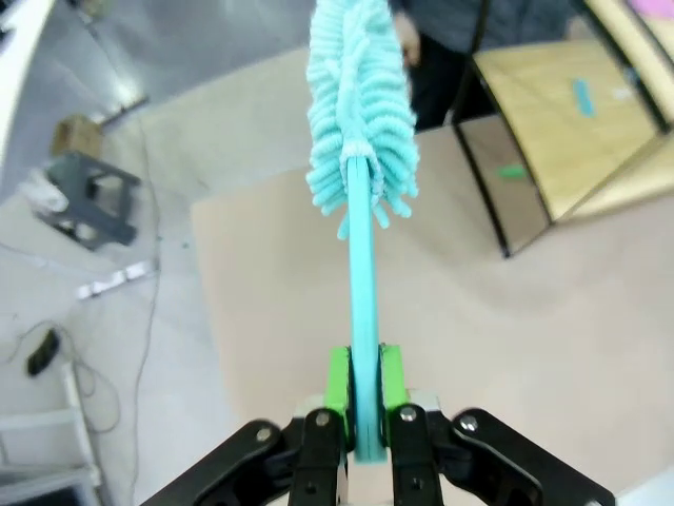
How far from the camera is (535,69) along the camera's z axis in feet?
1.101

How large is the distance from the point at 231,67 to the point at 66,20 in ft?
7.120

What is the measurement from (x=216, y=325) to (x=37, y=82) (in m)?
3.032

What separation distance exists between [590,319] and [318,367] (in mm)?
365

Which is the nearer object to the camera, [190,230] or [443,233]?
[443,233]

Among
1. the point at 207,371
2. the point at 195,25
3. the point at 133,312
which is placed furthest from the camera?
the point at 195,25

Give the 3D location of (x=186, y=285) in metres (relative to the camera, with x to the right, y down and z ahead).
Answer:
(-0.629, 0.102, 1.469)

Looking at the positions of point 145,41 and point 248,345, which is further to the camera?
point 145,41

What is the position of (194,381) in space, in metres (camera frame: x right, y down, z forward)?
(-0.582, 0.477, 1.385)

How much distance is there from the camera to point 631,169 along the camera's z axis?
300 millimetres

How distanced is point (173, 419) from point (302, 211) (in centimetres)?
127.9

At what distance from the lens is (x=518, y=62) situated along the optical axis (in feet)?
1.114

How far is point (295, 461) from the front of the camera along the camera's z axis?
0.098 metres

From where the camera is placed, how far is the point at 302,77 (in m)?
1.596

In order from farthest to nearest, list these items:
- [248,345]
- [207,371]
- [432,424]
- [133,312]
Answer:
[133,312] > [207,371] > [248,345] > [432,424]

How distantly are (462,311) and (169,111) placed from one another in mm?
1791

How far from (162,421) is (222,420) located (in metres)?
0.290

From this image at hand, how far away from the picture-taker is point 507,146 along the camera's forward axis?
0.492 metres

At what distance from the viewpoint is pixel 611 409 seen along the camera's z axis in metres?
0.399

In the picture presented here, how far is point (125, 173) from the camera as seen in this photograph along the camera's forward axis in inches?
61.66

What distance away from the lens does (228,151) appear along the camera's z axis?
157.4 cm

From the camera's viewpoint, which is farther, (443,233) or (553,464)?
(443,233)

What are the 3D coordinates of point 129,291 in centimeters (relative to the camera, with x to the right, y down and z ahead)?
(-93.8, 13.9, 150.7)
